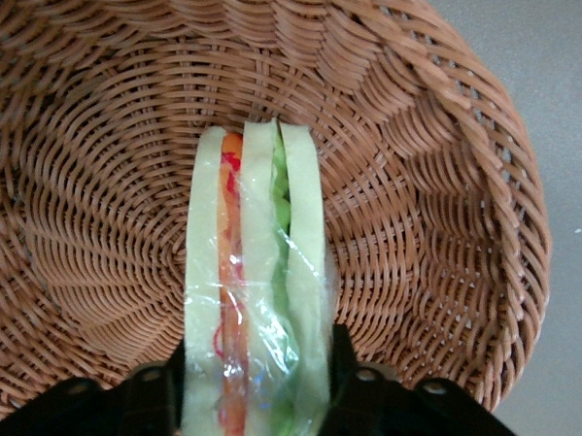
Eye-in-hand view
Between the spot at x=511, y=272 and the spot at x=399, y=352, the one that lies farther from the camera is the spot at x=399, y=352.
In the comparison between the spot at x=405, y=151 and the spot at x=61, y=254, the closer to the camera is the spot at x=405, y=151.
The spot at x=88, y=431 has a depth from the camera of 10 cm.
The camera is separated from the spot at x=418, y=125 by 14 cm.
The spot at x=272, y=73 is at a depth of 16 cm.
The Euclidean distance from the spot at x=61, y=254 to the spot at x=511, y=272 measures 22 cm.
